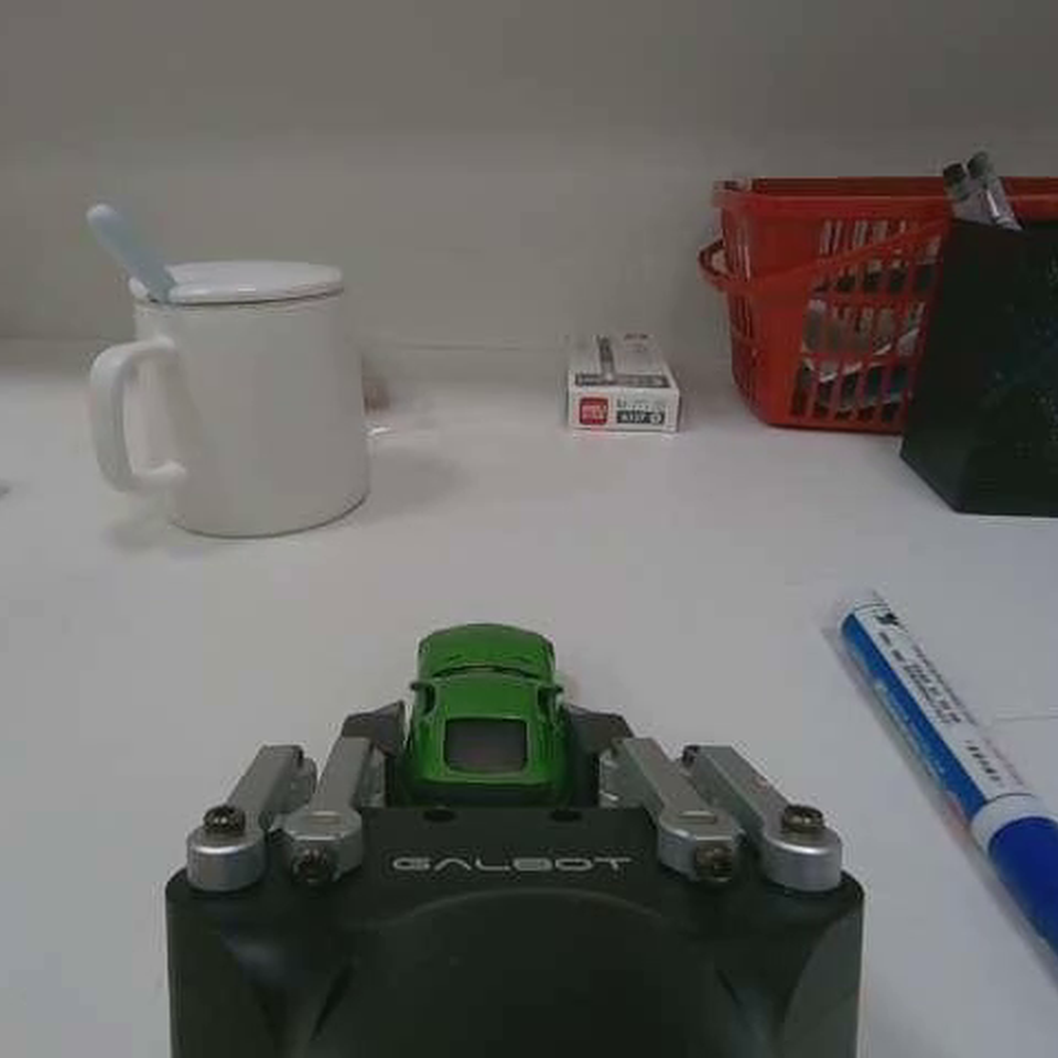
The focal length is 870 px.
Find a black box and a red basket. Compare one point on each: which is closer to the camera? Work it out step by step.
Black box: pixel (1030, 419), depth ≈ 33.2 cm
Red basket: pixel (829, 270), depth ≈ 39.6 cm
Depths: 33.2 < 39.6
Answer: black box
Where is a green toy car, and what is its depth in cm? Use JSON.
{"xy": [486, 743], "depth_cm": 18.5}
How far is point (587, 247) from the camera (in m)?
0.59
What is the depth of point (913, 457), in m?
0.40
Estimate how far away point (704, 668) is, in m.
0.25
